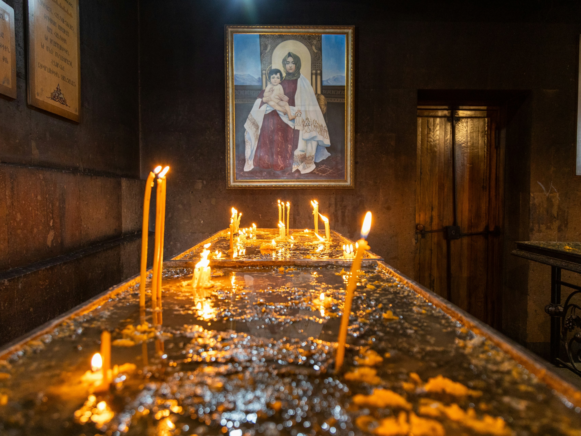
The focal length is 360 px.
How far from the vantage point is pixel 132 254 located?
4.10 metres

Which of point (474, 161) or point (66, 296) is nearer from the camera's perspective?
point (66, 296)

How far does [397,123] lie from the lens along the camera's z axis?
4.71 m

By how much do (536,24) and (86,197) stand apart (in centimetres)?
567

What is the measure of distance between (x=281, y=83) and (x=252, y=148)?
0.90m

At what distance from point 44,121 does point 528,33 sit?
555 centimetres

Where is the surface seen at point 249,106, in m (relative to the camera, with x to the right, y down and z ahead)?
(-0.52, -1.42, 4.59)

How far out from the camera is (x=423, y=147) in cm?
520

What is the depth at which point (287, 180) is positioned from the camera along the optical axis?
183 inches

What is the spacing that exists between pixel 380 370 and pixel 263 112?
13.8 feet

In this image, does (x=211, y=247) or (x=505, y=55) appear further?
(x=505, y=55)

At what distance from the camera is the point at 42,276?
2.46 m

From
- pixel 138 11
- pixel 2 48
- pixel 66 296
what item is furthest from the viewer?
pixel 138 11

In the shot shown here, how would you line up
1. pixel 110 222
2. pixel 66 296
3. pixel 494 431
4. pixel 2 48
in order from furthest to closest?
pixel 110 222
pixel 66 296
pixel 2 48
pixel 494 431

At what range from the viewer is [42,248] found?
2.61 meters

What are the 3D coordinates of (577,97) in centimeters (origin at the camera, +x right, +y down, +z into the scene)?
(365, -153, 474)

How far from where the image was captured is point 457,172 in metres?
5.21

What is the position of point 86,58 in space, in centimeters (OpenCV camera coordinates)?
(-195, -152, 341)

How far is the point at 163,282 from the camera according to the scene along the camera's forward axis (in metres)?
1.52

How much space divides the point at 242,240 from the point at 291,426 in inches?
91.1

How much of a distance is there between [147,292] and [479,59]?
5022 mm

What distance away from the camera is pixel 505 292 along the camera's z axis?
504cm

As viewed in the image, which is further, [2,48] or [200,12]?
[200,12]
